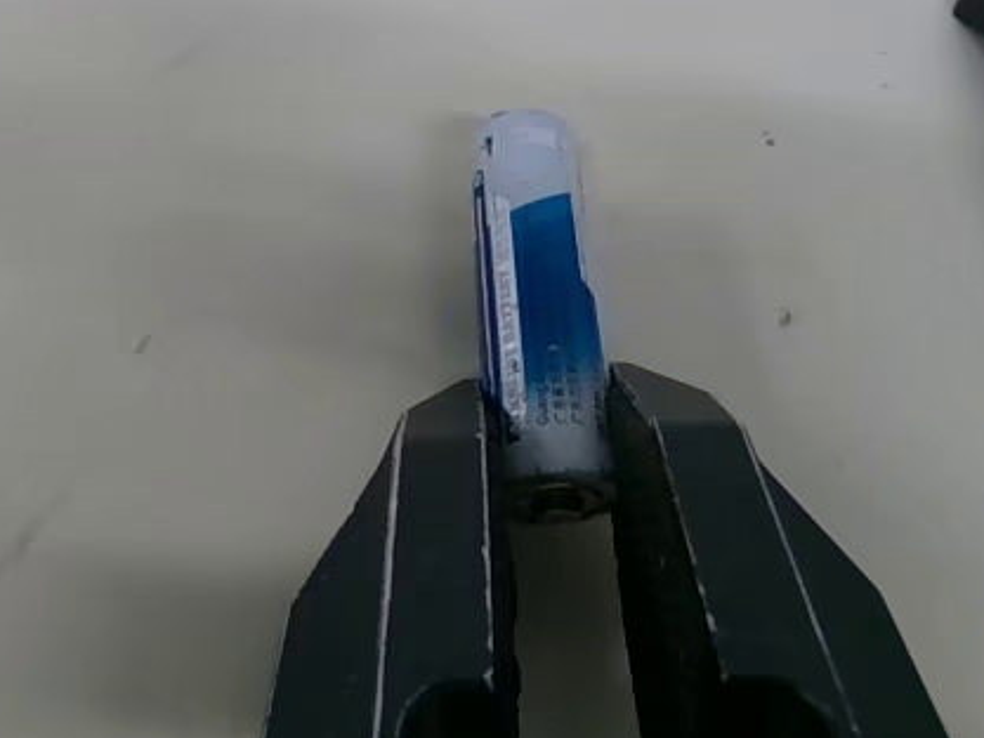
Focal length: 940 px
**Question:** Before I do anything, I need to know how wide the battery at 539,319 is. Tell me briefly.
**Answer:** The span of the battery at 539,319 from edge to edge is 12 millimetres.

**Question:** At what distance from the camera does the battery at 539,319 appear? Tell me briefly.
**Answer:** Looking through the camera, the battery at 539,319 is about 99 millimetres away.

